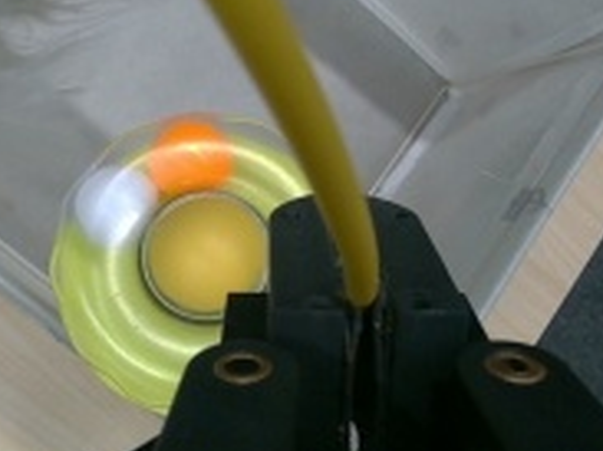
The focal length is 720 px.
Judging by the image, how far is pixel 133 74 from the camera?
437 millimetres

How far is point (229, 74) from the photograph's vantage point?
454 mm

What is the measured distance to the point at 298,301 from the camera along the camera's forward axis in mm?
85

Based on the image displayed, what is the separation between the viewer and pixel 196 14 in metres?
0.450

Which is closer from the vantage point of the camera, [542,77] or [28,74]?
[542,77]

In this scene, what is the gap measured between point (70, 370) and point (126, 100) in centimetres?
16.6

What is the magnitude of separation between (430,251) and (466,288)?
21.2cm

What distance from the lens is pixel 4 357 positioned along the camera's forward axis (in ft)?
1.355

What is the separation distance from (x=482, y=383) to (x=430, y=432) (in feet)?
0.049

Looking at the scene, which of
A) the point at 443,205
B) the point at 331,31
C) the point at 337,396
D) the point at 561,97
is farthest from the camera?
the point at 331,31

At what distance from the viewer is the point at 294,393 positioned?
71 millimetres

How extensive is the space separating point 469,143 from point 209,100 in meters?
0.162

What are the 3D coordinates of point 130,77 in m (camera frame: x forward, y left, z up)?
(0.437, 0.106, 0.092)

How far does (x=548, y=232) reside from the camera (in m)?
0.514

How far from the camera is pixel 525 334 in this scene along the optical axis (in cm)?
50.6

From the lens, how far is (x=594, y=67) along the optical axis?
34.3cm

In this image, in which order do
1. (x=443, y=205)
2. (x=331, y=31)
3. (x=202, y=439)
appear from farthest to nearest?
(x=331, y=31)
(x=443, y=205)
(x=202, y=439)

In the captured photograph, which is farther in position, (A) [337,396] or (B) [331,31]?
(B) [331,31]

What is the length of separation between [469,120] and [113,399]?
276mm

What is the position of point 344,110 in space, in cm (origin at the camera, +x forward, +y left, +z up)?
(47.3, -2.8, 7.6)

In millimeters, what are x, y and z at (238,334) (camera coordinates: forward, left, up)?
(90, 8, -14)

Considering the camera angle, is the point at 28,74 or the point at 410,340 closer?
the point at 410,340
